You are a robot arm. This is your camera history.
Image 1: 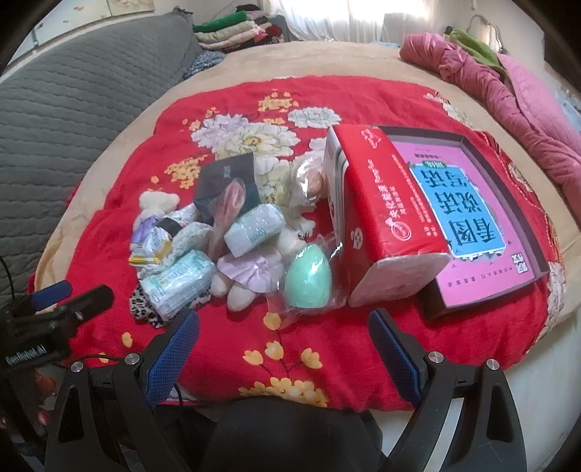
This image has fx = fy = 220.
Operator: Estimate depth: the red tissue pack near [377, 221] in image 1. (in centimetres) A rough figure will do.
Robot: 15 cm.
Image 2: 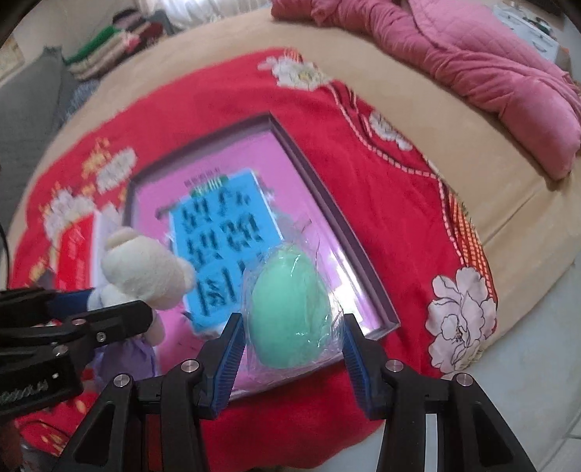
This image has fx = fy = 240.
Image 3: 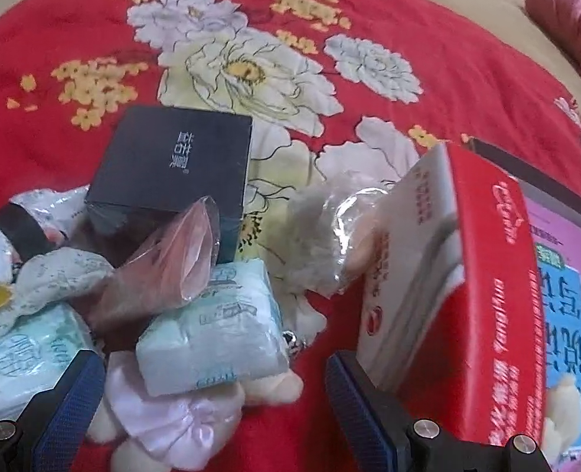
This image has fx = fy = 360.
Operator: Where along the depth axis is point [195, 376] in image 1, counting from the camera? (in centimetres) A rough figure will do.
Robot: 19 cm.
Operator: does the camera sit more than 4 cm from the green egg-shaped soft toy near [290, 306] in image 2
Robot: Yep.
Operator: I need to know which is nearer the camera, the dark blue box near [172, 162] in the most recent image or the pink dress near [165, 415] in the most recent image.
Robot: The pink dress.
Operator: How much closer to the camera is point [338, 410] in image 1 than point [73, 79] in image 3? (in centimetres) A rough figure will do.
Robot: 8 cm.
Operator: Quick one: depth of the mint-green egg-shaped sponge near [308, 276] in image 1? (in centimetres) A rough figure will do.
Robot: 18 cm.
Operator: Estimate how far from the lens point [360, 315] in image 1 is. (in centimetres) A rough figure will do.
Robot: 19 cm.
